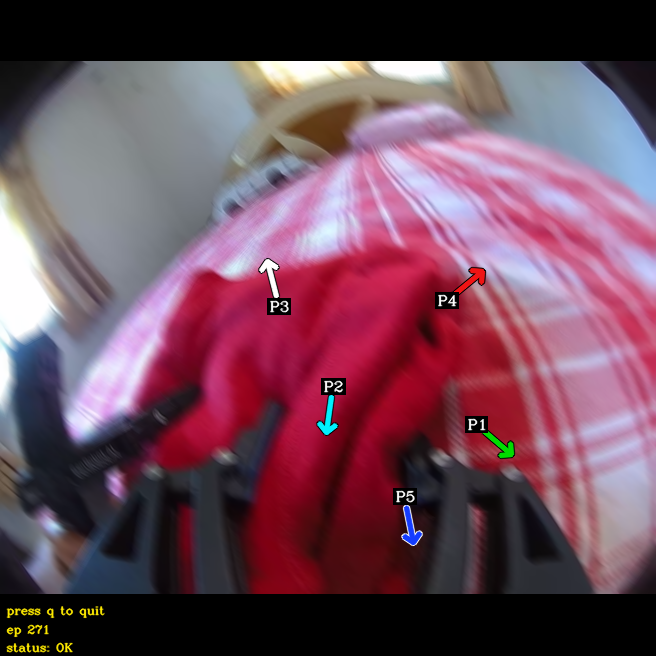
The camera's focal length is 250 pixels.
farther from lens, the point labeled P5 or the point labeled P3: the point labeled P3
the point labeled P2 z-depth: 3.0 inches
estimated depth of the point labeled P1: 2.7 inches
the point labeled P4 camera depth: 5.3 inches
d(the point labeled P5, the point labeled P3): 12.0 inches
